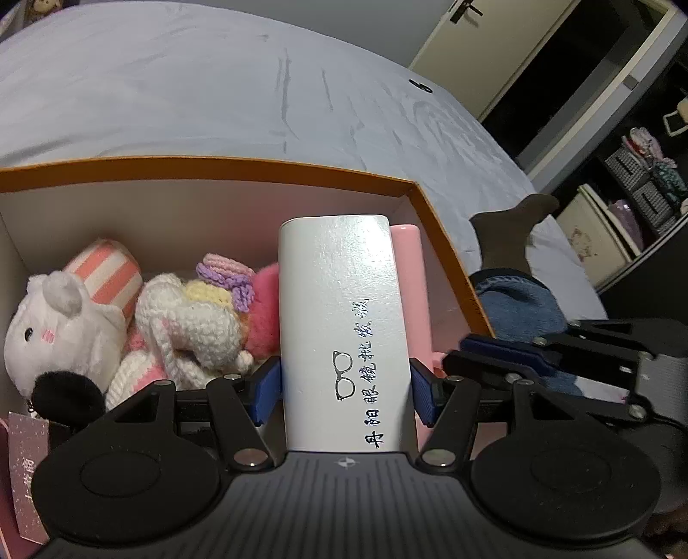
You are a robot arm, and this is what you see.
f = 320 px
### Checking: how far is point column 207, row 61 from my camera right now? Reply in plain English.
Estimated at 43.6 centimeters.

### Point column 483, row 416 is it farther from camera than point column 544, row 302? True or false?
False.

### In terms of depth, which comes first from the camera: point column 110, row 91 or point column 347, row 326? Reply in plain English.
point column 347, row 326

